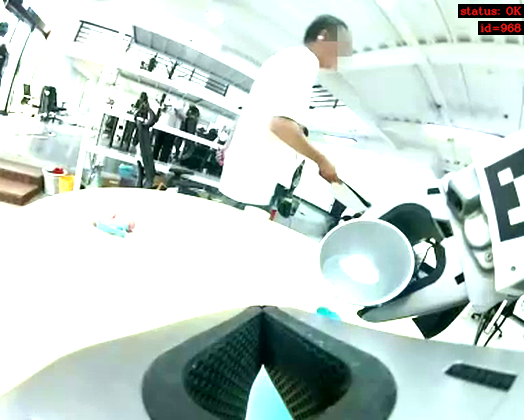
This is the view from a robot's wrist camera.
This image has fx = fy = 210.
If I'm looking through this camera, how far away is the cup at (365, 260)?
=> It's roughly 18.4 cm from the lens.
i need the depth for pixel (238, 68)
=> The camera is 191.3 cm from pixel (238, 68).
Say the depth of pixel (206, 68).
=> Depth: 210.2 cm.
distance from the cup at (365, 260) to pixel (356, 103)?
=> Best guess: 425.6 cm.
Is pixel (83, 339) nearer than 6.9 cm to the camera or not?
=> no
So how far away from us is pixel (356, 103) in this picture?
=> Approximately 350.1 cm.
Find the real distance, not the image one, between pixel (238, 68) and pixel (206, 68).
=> Close to 47.4 cm.
